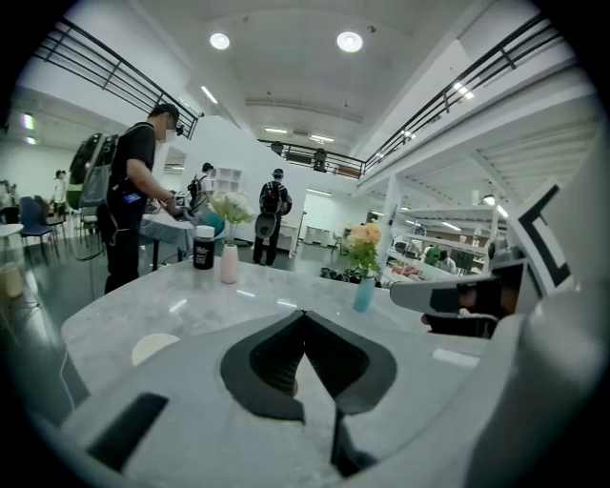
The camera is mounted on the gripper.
The surface at column 205, row 133 — depth? 298 cm
The surface at column 361, row 124 — depth? 457 cm
The surface at column 381, row 124 — depth? 365 cm
The surface at column 340, row 213 — depth? 560 cm
The surface at column 335, row 219 — depth? 562 cm
The surface at column 413, row 171 — depth? 229 cm
